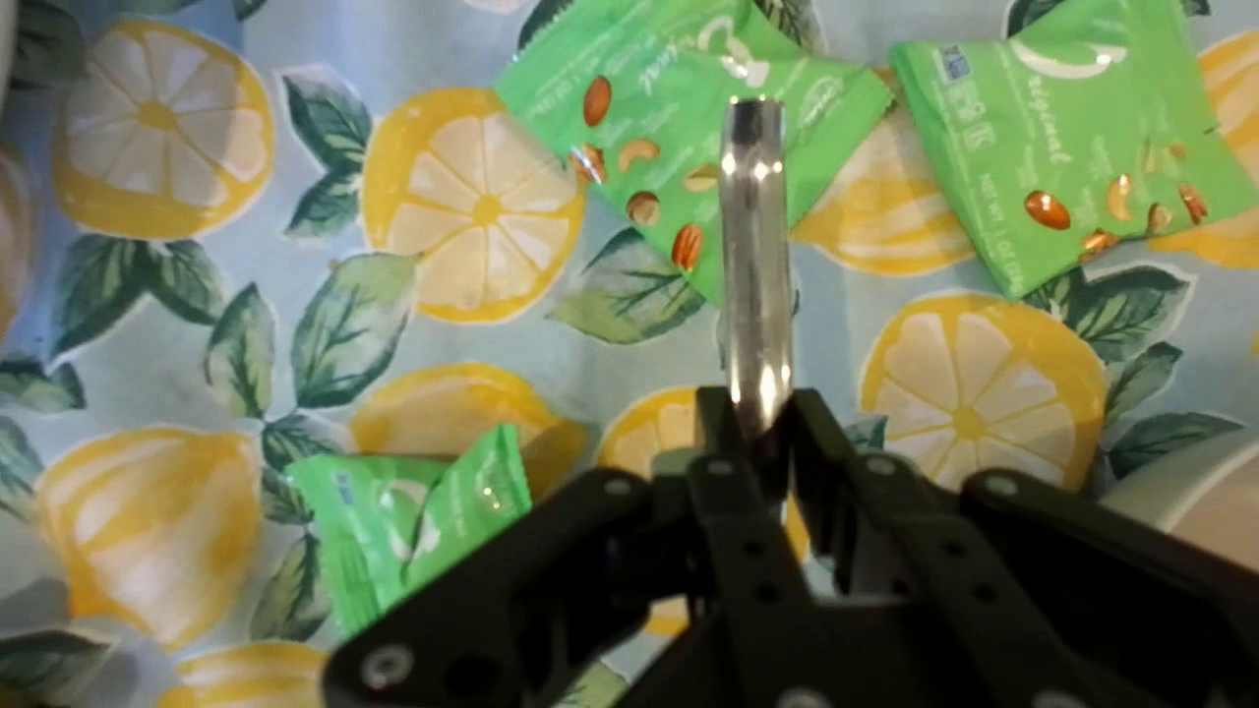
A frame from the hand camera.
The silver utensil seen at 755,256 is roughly 1.5 cm across.
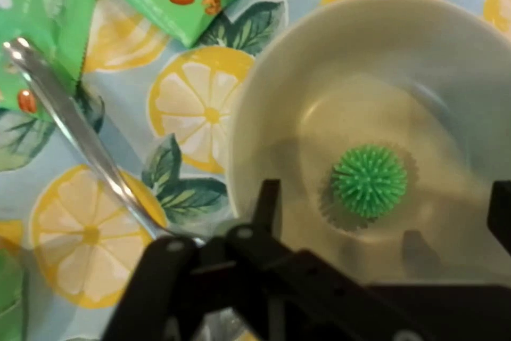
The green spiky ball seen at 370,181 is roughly 3.8 cm across.
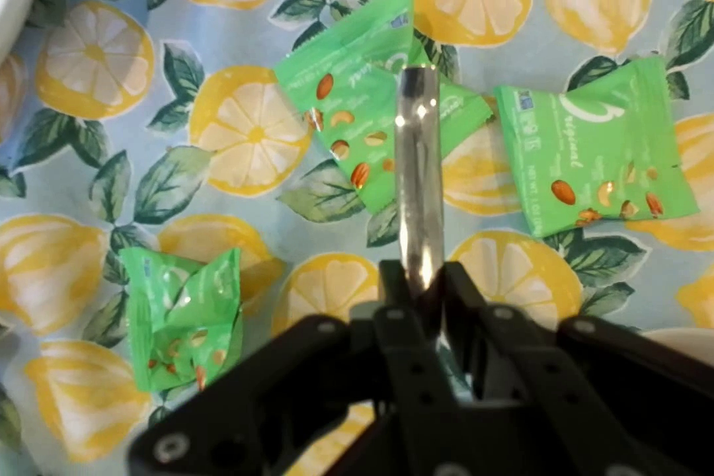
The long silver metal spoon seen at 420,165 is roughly 1.5 cm across.
